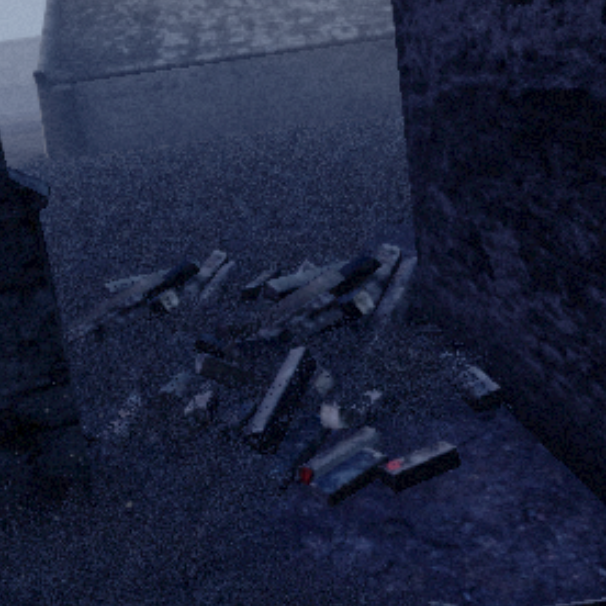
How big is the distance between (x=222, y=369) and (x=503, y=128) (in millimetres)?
2669

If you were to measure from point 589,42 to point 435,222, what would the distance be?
285cm

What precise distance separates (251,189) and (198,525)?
969 cm

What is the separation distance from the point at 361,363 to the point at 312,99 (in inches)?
803

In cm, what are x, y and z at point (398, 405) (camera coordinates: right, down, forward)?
(65, 68, 578)

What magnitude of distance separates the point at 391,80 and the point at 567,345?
73.2 feet

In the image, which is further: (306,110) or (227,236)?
(306,110)

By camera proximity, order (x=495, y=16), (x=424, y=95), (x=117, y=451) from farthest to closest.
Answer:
(x=424, y=95) > (x=117, y=451) > (x=495, y=16)

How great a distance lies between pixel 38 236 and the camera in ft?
12.7

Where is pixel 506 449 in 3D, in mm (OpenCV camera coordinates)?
(1288, 887, 5412)

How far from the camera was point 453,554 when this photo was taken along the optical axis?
14.7ft

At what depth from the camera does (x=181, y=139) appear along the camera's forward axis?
24.8 m

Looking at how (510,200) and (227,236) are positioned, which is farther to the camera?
(227,236)

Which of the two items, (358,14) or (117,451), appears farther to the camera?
(358,14)

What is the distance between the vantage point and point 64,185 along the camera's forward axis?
15.2 metres

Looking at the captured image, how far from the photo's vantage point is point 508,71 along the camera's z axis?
4478 mm

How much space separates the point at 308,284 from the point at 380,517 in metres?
2.69

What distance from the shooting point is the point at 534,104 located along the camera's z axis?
4297 millimetres

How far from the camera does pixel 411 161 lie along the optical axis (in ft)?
22.1

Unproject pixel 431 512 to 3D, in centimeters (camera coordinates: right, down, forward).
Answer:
(70, 117, 481)

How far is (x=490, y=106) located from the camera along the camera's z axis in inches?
190

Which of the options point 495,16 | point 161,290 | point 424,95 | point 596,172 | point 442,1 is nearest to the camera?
point 596,172

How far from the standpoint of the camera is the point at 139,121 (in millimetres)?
24328
